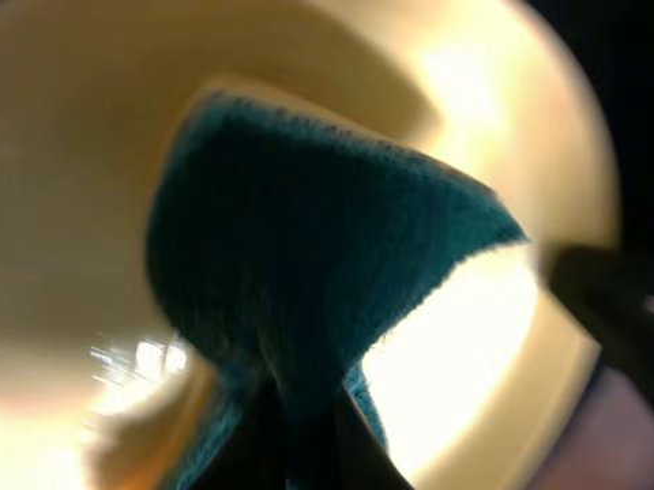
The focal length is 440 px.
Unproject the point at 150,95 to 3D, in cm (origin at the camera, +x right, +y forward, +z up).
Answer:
(-3.6, 8.9, 3.1)

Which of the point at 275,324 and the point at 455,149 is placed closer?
the point at 275,324

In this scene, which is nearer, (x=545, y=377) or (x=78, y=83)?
(x=78, y=83)

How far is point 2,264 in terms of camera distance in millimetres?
85

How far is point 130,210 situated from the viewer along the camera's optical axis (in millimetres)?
93

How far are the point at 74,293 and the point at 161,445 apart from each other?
0.154 ft

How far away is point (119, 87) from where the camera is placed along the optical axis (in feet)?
0.278

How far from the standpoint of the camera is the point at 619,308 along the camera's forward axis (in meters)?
0.124

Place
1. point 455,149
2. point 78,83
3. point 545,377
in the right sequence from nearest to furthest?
point 78,83, point 455,149, point 545,377

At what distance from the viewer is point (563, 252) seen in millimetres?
132

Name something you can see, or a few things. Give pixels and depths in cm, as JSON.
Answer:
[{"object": "teal cloth", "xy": [312, 245], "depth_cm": 9.4}]

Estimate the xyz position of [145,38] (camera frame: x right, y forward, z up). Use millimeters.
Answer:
(-36, 85, 41)

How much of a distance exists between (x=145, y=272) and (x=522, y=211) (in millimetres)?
107

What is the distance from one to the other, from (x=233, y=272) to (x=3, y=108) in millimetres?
53

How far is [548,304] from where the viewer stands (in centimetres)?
15.2

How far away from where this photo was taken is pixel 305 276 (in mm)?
94

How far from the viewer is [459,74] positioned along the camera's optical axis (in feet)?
0.369
